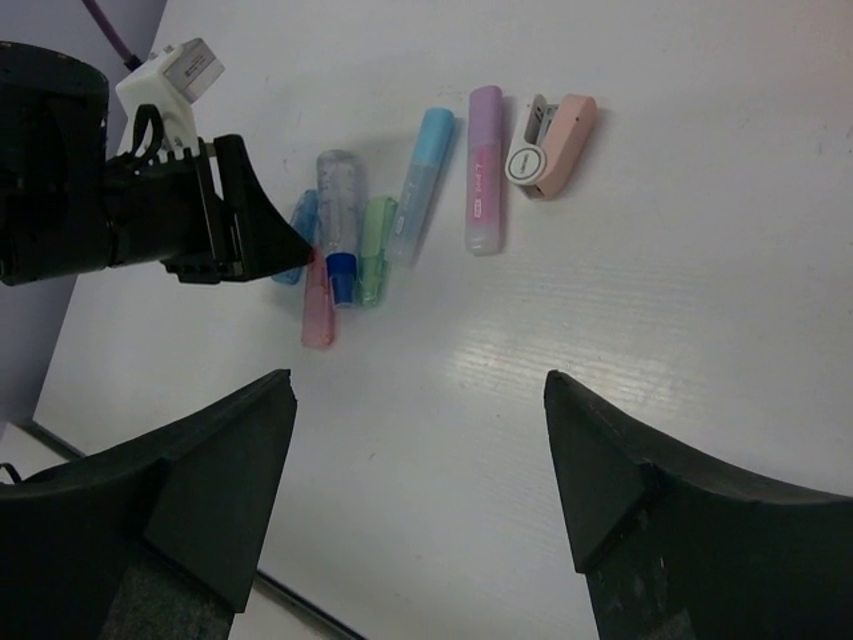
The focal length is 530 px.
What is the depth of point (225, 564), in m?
0.10
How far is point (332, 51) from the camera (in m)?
0.49
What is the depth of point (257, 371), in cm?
44.4
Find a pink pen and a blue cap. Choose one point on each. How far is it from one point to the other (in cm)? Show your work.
Pink pen: pixel (484, 216), depth ≈ 33.9 cm
Blue cap: pixel (436, 127), depth ≈ 37.4 cm
Gap in the image plane ≈ 7.8 cm
Depth gap = 37.4 - 33.9 = 3.5 cm
Straight-line distance = sqrt(gap in the image plane^2 + depth gap^2) = sqrt(7.8^2 + 3.5^2) = 8.5 cm
